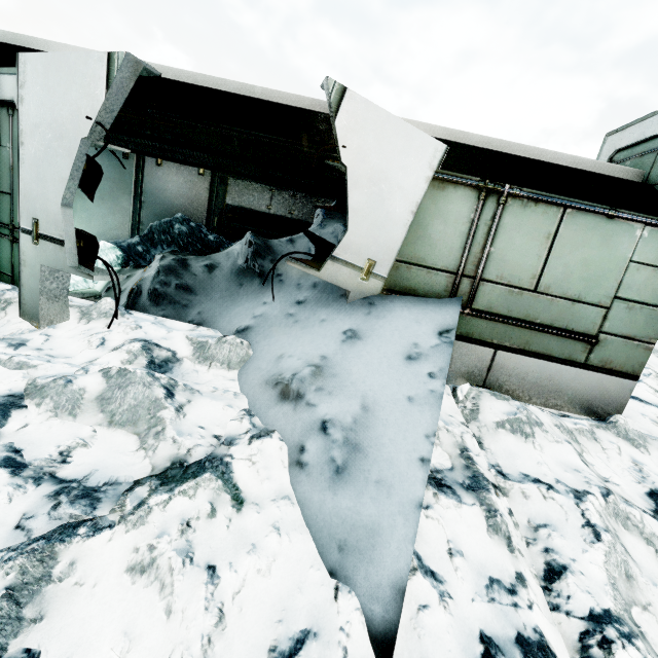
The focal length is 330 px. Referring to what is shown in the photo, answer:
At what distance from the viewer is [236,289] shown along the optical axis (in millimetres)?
5004

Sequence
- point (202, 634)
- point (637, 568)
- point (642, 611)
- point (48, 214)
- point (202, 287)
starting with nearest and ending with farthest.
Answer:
point (202, 634) < point (642, 611) < point (637, 568) < point (48, 214) < point (202, 287)

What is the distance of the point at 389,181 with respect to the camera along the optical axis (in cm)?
367

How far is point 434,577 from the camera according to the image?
75.0 inches

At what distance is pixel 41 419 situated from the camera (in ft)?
7.89

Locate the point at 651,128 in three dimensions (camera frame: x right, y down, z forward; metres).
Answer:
(4.69, -2.92, 4.79)

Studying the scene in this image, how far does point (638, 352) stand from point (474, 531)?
3482 millimetres

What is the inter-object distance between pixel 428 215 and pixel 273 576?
12.0ft

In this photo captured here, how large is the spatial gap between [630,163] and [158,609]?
751 centimetres

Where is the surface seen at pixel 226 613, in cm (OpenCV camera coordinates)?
(-49, 136, 157)

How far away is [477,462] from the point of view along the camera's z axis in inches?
117

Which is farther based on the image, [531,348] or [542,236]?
[531,348]

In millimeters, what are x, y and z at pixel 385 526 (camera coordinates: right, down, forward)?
(340, 1200, 1994)

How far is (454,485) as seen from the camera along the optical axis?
8.64 ft

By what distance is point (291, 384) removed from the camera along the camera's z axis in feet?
9.70

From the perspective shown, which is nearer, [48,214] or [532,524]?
[532,524]

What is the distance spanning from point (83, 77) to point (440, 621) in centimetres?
459

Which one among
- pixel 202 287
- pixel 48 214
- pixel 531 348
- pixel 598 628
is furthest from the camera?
pixel 202 287

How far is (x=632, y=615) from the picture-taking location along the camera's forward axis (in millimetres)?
2047

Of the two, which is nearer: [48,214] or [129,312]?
[48,214]

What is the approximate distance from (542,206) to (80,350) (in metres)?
5.16

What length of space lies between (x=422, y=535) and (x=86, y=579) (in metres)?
1.86

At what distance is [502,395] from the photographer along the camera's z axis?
3867 millimetres
